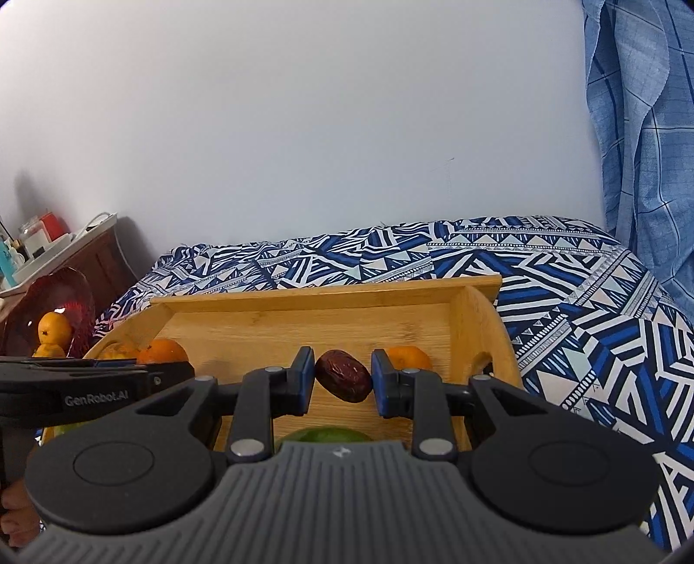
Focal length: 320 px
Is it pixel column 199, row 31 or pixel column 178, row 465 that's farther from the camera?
pixel column 199, row 31
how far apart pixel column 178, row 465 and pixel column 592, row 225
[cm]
50.4 cm
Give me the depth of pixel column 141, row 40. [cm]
39.2 cm
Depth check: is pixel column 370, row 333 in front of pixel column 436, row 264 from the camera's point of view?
yes
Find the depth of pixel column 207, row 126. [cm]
48.1 cm
